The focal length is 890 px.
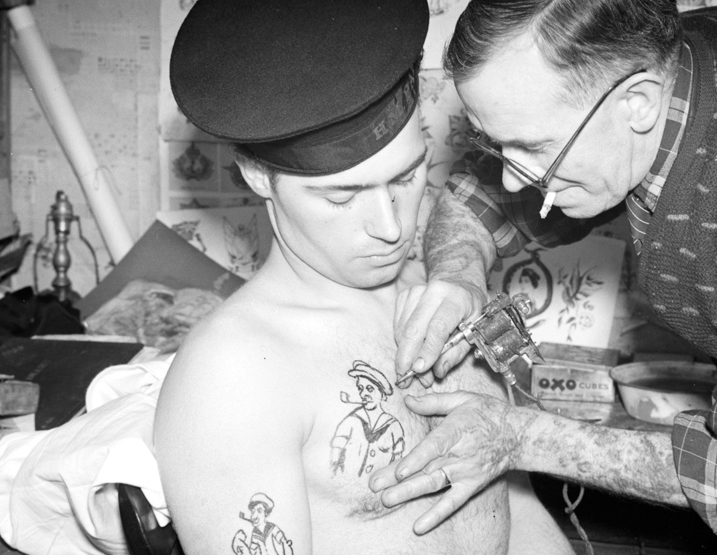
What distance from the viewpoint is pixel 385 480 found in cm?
131

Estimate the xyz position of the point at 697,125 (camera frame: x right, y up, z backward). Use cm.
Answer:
(50, 22, -127)

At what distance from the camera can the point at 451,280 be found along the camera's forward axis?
154cm

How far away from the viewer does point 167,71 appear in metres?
2.51

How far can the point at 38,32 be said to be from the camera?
249cm

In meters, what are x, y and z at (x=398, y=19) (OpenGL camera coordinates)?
(0.06, 0.37, -1.25)

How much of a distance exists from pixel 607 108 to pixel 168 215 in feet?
5.09

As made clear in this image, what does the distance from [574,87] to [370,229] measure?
0.36 m

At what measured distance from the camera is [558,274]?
2.38m

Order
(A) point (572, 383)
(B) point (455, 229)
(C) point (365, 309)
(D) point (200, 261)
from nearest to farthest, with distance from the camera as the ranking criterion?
(C) point (365, 309) → (B) point (455, 229) → (A) point (572, 383) → (D) point (200, 261)

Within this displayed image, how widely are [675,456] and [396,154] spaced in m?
0.62

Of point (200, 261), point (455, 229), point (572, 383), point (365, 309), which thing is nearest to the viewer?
point (365, 309)

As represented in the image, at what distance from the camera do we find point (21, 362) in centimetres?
204

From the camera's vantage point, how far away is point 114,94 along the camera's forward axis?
8.24ft

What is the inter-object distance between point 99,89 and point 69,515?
1430 millimetres

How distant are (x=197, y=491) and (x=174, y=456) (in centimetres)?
6

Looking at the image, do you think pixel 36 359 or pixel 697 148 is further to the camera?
pixel 36 359

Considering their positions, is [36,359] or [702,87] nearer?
[702,87]

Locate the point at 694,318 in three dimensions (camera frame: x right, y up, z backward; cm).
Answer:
(54, -7, -141)

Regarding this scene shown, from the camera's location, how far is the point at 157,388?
4.97ft

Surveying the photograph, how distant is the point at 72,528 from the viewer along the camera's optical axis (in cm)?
145

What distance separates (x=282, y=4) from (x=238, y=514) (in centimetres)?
68

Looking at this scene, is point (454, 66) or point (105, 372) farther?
point (105, 372)
